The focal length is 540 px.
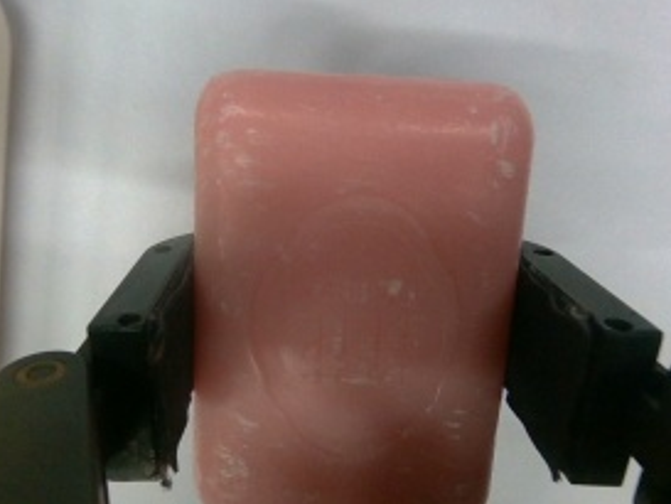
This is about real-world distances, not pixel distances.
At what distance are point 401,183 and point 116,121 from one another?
0.098 metres

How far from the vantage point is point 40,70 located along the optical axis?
0.133 metres

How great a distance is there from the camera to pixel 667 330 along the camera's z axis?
0.532 feet

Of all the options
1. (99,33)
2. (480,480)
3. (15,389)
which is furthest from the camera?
(99,33)

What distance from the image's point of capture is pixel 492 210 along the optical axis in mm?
73

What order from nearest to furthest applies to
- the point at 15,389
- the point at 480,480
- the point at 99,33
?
the point at 15,389
the point at 480,480
the point at 99,33

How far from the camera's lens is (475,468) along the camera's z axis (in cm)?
8.2

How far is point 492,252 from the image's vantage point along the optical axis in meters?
0.074

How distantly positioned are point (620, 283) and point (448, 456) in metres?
0.103

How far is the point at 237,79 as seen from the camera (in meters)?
0.072

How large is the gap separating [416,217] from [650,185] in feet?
0.368

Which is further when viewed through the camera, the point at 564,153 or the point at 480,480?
the point at 564,153

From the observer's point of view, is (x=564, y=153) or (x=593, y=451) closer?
(x=593, y=451)

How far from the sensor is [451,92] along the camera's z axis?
0.241 ft

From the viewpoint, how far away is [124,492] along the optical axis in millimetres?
159

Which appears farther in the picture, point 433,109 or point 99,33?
point 99,33

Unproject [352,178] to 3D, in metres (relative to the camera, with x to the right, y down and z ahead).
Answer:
(0.002, -0.010, 0.069)

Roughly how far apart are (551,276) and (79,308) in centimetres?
12.4

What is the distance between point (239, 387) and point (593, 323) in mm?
47

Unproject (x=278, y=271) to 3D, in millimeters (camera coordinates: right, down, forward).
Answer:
(-8, 3, 71)

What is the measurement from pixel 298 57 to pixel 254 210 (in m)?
0.082

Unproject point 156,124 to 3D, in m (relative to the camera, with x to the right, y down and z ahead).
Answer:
(-0.048, -0.034, 0.138)

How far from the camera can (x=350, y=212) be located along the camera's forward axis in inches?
2.76
